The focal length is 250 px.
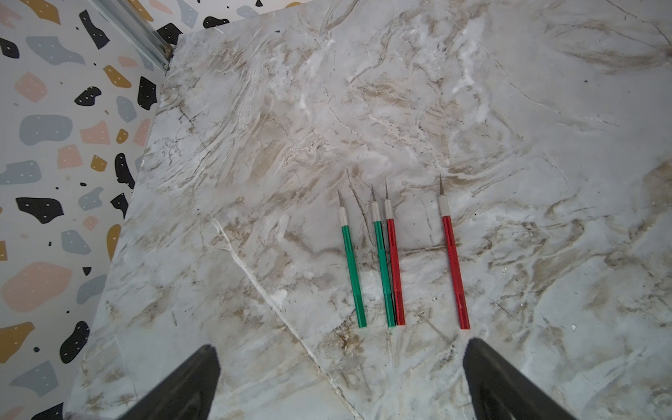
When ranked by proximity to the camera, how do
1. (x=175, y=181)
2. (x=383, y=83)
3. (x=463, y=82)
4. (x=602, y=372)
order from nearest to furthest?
(x=602, y=372)
(x=463, y=82)
(x=383, y=83)
(x=175, y=181)

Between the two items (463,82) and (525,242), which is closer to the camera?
(525,242)

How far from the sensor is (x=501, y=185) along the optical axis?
23.8 centimetres

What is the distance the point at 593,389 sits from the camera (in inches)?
6.94

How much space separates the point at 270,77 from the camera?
36.8 cm

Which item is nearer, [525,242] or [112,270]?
[525,242]

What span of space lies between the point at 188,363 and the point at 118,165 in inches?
18.71

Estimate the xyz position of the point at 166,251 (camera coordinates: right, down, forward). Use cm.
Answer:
(-21.8, 5.0, 31.7)

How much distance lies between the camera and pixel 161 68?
19.59 inches

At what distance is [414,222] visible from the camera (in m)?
0.248

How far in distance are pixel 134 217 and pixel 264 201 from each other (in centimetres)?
20.5

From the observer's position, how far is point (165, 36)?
47.2cm

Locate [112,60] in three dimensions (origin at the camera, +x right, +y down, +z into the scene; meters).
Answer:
(-0.371, -0.233, 0.418)

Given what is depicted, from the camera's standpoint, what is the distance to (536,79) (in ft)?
0.865

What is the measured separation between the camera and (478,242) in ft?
0.745

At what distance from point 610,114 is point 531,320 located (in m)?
0.199

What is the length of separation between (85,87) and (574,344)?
65.5cm

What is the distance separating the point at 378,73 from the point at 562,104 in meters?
0.196

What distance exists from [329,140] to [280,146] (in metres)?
0.065

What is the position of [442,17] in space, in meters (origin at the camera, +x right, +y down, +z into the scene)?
(0.137, -0.231, 0.322)

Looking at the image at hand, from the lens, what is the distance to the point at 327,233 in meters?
0.268

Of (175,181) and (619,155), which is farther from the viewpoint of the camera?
(175,181)

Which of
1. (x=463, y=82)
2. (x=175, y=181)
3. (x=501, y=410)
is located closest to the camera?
(x=501, y=410)
